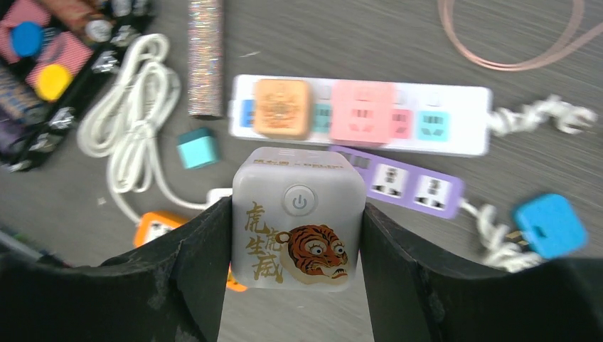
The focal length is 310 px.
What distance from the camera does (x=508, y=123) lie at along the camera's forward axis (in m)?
0.342

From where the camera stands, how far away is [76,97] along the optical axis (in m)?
0.407

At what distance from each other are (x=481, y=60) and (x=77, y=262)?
598 mm

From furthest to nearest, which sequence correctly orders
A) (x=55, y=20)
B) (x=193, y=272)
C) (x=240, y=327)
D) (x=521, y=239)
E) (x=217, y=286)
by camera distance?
(x=55, y=20)
(x=240, y=327)
(x=521, y=239)
(x=217, y=286)
(x=193, y=272)

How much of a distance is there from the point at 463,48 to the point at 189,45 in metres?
0.359

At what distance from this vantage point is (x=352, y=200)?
0.127 meters

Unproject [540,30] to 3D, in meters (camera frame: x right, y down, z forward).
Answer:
(0.287, -0.171, 0.369)

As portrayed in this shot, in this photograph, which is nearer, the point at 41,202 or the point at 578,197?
the point at 578,197

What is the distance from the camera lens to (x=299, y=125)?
310mm

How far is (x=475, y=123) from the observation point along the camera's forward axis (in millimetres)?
345

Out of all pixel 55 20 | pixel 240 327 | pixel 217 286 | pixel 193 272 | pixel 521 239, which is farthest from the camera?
pixel 55 20

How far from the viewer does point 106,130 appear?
402mm

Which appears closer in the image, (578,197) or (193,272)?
(193,272)

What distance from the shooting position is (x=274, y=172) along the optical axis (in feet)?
0.415

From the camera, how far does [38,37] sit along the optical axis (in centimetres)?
42.1

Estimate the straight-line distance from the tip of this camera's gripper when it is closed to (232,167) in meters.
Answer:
0.275

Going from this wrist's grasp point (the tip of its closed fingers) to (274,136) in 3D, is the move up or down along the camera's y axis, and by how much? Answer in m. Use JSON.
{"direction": "up", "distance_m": 0.055}

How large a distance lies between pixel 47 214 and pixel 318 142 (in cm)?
40.5

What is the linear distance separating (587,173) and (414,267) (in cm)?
41.7

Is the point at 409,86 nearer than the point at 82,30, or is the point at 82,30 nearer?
the point at 409,86

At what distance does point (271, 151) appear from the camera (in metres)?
0.155

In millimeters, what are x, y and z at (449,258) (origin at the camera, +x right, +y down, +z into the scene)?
(38, 23, 80)

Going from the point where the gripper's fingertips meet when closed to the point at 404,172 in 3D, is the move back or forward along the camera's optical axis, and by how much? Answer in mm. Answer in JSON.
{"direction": "forward", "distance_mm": 202}

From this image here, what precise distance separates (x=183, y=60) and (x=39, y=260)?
0.348m

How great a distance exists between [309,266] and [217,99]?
1.019 ft

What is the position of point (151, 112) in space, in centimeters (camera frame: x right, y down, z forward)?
(-19.4, -7.6, 39.3)

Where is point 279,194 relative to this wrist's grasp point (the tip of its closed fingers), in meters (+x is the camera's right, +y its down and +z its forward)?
(-0.007, -0.008, -0.023)
